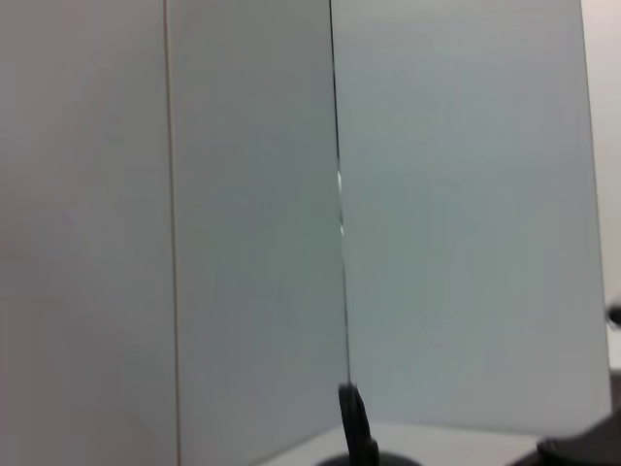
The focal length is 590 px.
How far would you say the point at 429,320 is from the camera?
3.154ft

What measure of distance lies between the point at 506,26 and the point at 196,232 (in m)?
0.56

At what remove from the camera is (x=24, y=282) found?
0.53m

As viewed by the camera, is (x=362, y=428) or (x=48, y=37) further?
(x=48, y=37)

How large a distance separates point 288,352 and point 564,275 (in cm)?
41.3

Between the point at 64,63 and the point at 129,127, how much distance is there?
9.1 centimetres

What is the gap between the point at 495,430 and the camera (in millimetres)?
912

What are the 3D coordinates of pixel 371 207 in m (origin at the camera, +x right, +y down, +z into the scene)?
(0.115, -0.048, 1.014)

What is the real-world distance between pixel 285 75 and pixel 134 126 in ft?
1.09

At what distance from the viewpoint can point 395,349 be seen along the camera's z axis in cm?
99.4

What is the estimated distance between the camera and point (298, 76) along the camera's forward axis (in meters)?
0.94

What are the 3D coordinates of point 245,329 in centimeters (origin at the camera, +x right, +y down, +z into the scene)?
(-7.8, 12.7, 79.4)

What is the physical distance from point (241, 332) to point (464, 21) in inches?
23.01

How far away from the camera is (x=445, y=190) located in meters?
0.94

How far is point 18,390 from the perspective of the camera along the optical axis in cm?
52.3

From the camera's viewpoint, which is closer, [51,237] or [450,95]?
[51,237]

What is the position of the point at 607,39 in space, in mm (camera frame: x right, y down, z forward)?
(728, -471, 1429)

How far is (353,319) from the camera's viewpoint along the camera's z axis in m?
1.03

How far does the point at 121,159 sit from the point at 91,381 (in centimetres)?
22.7

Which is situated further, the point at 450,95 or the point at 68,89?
the point at 450,95

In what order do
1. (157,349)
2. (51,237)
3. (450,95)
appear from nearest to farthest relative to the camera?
1. (51,237)
2. (157,349)
3. (450,95)

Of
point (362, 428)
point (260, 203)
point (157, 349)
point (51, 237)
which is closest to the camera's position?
point (362, 428)

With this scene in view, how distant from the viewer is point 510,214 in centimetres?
89.0
